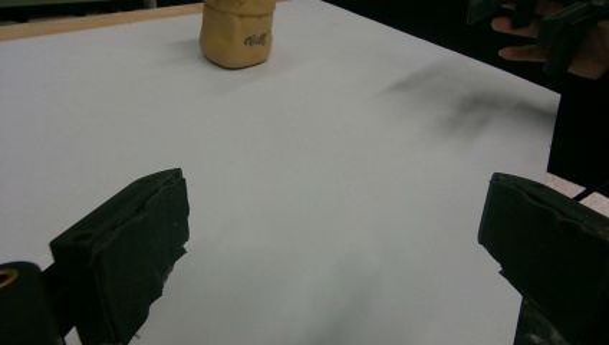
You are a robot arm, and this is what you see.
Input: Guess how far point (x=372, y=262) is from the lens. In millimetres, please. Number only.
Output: 194
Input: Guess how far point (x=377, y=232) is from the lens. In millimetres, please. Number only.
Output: 213
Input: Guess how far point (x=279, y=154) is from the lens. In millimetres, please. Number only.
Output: 255
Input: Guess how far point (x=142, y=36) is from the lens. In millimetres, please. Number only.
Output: 378
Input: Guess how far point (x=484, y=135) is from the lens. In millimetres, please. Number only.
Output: 344
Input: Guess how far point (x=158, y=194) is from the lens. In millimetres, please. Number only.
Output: 77
